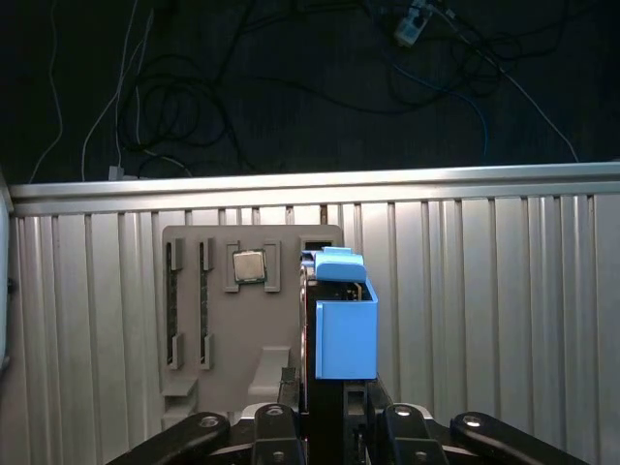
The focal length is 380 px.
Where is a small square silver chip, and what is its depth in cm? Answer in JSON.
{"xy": [248, 262], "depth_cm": 43.1}
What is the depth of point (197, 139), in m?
1.28
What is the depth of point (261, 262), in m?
0.43
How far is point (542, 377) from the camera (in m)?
0.46
